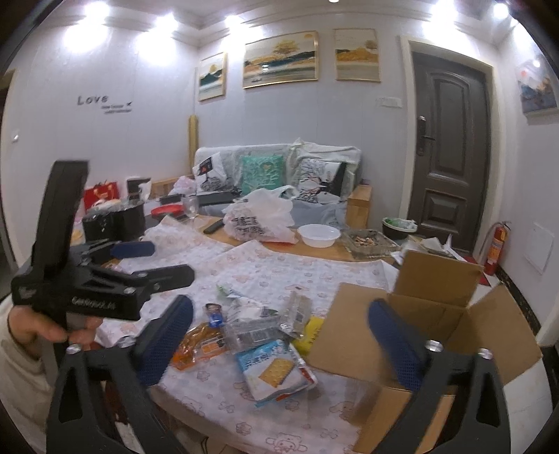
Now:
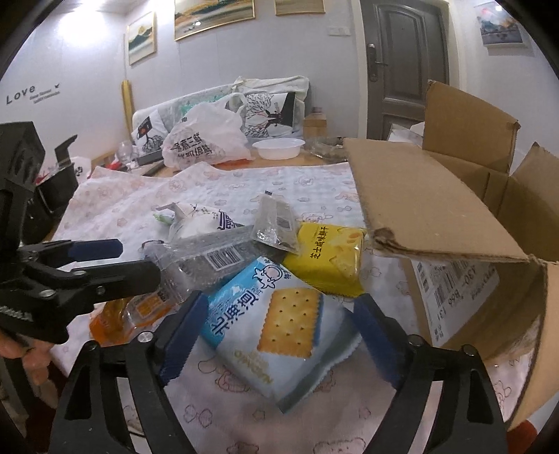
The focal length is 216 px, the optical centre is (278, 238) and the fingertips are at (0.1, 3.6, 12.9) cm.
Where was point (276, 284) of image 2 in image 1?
[279, 355]
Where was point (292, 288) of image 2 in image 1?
[284, 359]
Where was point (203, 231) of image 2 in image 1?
[251, 317]
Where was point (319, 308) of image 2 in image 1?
[290, 370]
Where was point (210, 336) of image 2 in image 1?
[242, 366]
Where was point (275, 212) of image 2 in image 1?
[296, 308]
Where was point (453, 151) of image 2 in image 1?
[416, 294]
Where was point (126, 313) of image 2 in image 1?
[195, 349]
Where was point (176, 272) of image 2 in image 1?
[235, 339]
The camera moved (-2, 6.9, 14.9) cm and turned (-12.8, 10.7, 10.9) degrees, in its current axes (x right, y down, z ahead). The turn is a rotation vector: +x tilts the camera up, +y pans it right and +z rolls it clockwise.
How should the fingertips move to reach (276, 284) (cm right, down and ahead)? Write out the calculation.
Same point in image 1: (279, 355)
Lens distortion: too large to triangulate
Depth by eye ≈ 12.8 cm
Right of the camera = (x − centre x) × depth / focal length = (276 − 278) × 12.8 / 216 = -0.1 cm
Down from the camera = (y − centre y) × depth / focal length = (284 − 238) × 12.8 / 216 = 2.7 cm
From the fingertips = (right, down, depth) − fingertips = (-0.1, 2.7, 12.8) − (0.1, 3.6, 12.9) = (-0.2, -0.9, -0.1) cm
Between the fingers? yes
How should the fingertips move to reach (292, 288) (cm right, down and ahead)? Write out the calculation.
Same point in image 1: (284, 359)
Lens distortion: too large to triangulate
Depth by eye ≈ 12.4 cm
Right of the camera ≈ 0.9 cm
Down from the camera ≈ 3.0 cm
From the fingertips = (right, down, depth) − fingertips = (0.9, 3.0, 12.4) − (0.1, 3.6, 12.9) = (0.8, -0.6, -0.5) cm
Between the fingers? yes
